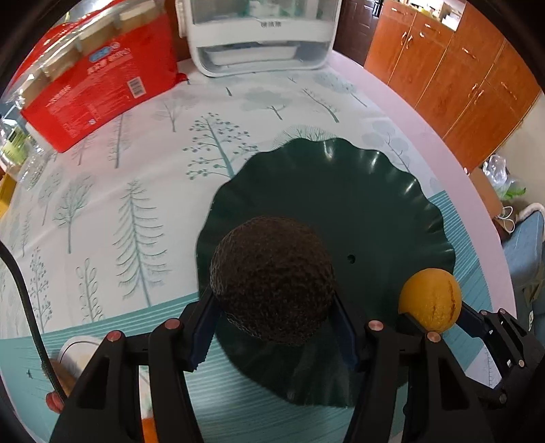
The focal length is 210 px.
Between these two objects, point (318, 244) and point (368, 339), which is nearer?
point (368, 339)

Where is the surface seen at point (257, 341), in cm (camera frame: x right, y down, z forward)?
(-0.9, 7.6, 13.0)

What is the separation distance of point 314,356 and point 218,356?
0.07 meters

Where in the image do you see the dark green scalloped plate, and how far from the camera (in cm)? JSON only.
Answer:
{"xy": [341, 191], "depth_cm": 19.0}

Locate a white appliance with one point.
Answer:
(259, 34)

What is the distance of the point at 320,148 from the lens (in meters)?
0.19

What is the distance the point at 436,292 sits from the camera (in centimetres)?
10.4

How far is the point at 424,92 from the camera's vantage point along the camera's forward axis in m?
1.03

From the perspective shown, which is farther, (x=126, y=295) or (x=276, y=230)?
(x=126, y=295)

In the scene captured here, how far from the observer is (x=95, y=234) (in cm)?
17.5

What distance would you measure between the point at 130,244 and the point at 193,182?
91mm

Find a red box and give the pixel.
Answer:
[99, 85]

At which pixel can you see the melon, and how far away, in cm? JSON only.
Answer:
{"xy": [430, 300], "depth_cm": 10.5}

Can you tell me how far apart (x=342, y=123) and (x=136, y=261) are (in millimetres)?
296

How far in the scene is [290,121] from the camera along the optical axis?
241 mm

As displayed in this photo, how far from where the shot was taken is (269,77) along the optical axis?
0.951 feet

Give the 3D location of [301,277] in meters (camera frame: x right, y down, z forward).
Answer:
(0.012, 0.019, 0.084)

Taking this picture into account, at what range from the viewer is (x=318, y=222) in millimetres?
180

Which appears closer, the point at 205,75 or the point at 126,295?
the point at 126,295

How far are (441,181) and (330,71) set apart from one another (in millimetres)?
291

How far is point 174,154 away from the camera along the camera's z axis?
0.22m
